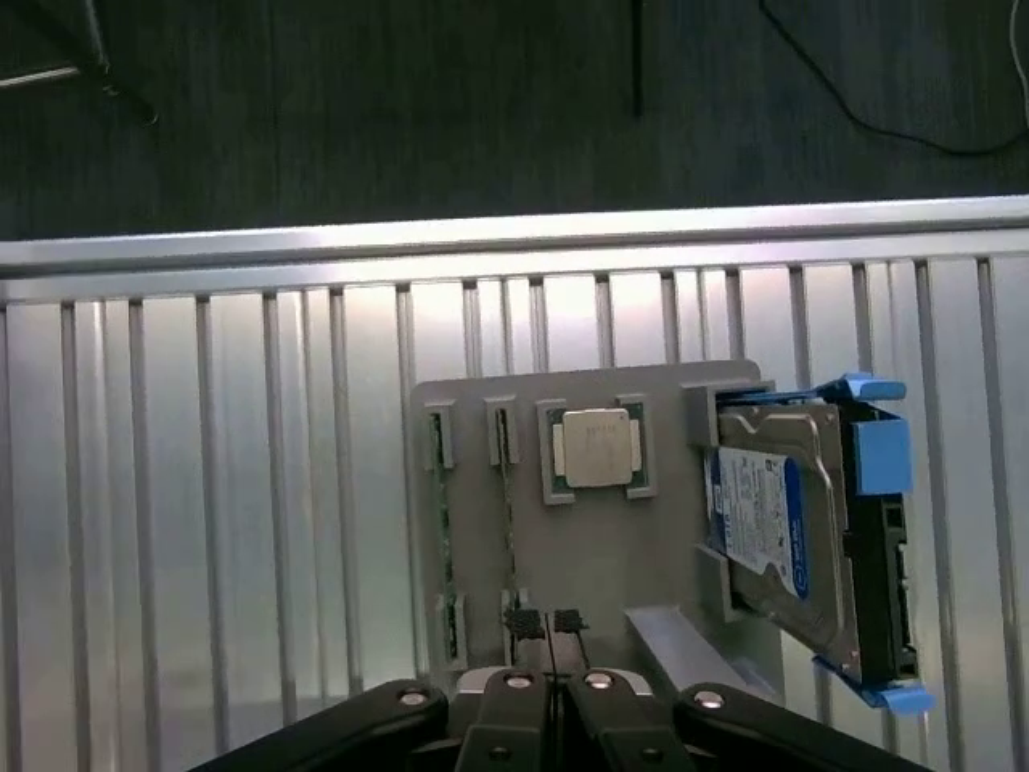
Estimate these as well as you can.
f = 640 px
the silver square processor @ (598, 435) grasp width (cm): 4
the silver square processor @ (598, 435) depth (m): 0.36
